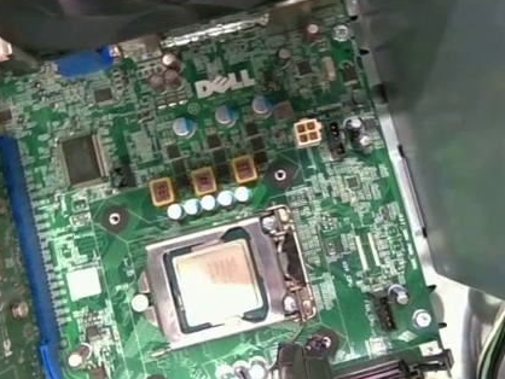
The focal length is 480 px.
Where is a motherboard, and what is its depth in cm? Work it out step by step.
Location: (204, 187)
Endpoints: (25, 258), (398, 184)
Size in the image = sqrt((398 - 25)^2 + (258 - 184)^2) = 380 px
Real size: about 16.3 cm
Distance from the camera = focal length * real size / size in the image = 480 * 16.3 / 380 = 20.6 cm
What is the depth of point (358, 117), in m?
0.205
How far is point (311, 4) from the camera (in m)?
0.202
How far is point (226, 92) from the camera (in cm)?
21.6
